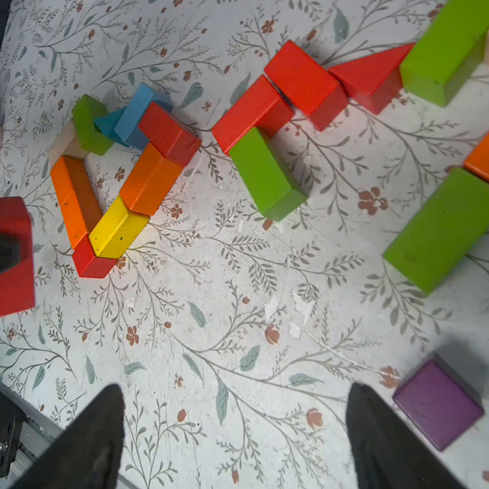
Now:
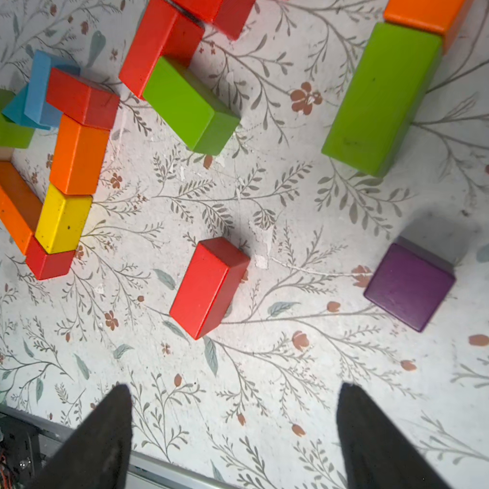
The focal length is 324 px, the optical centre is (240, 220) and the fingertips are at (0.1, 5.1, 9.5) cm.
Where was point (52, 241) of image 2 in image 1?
[103, 246]
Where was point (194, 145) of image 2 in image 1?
[265, 209]
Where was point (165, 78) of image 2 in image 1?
[253, 144]
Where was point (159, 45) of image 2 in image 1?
[255, 117]
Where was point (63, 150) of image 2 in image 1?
[140, 172]
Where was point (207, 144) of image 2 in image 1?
[275, 211]
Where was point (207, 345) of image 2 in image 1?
[221, 391]
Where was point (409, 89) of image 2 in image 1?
[473, 230]
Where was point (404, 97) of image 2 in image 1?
[467, 235]
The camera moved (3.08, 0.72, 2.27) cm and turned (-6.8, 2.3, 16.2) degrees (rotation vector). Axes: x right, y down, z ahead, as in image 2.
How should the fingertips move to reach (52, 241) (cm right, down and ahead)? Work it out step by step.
Match in image 1: (103, 246)
Lens distortion: small
With the camera's turn undone = (103, 246) rotated by (6.8, -2.3, -16.2) degrees = (96, 247)
Parallax in x = 96 − 52 = 44 px
Pixels from centre = 96 − 240 = -144 px
Depth = (focal length × move right − pixels from centre × move ahead) / parallax = (324 × 3.08 − (-144) × 2.27) / 44 = (997.92 − (-326.88)) / 44 = 1324.8 / 44 = 30.1 cm
Right of the camera = (x − centre x) × depth / focal length = (52 − 240) × 30.1 / 324 = -17.5 cm
Down from the camera = (y − centre y) × depth / focal length = (241 − 220) × 30.1 / 324 = 2.0 cm
Offset = (right, down, depth) − fingertips = (-17.5, 2.0, 30.1) − (0.1, 5.1, 9.5) = (-17.6, -3.1, 20.6) cm
Between the fingers? no
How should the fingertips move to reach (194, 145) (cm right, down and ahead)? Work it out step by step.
Match in image 1: (265, 209)
Lens distortion: small
With the camera's turn undone = (265, 209) rotated by (6.8, -2.3, -16.2) degrees = (243, 166)
Parallax in x = 243 − 194 = 49 px
Pixels from centre = 243 − 240 = 3 px
Depth = (focal length × move right − pixels from centre × move ahead) / parallax = (324 × 3.08 − 3 × 2.27) / 49 = (997.92 − 6.81) / 49 = 991.11 / 49 = 20.2 cm
Right of the camera ≈ -2.8 cm
Down from the camera ≈ -4.3 cm
Offset = (right, down, depth) − fingertips = (-2.8, -4.3, 20.2) − (0.1, 5.1, 9.5) = (-2.9, -9.4, 10.7) cm
Between the fingers? no
